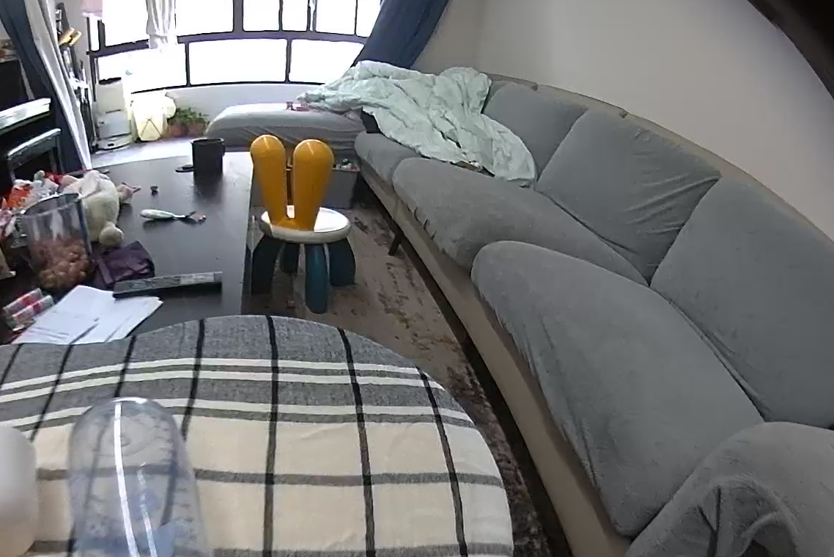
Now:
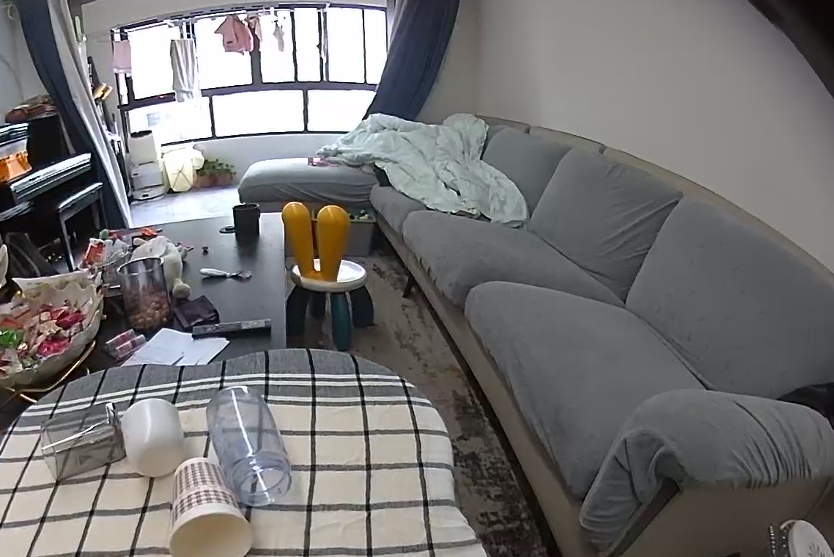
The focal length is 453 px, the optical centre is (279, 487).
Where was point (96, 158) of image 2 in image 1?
[56, 104]
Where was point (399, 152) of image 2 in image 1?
[390, 98]
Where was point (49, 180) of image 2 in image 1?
[0, 127]
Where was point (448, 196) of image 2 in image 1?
[446, 146]
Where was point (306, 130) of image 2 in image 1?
[288, 80]
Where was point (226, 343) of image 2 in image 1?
[157, 304]
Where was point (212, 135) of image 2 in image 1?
[187, 83]
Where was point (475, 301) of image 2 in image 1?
[488, 261]
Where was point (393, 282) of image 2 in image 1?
[377, 237]
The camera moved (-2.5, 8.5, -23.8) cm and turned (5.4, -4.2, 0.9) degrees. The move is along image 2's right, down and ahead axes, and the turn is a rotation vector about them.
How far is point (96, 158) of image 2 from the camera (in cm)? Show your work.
In image 1: (56, 104)
Lens distortion: too large to triangulate
Depth by eye ≈ 243.4 cm
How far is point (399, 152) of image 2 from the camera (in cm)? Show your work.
In image 1: (390, 98)
Lens distortion: too large to triangulate
Depth by eye ≈ 187.6 cm
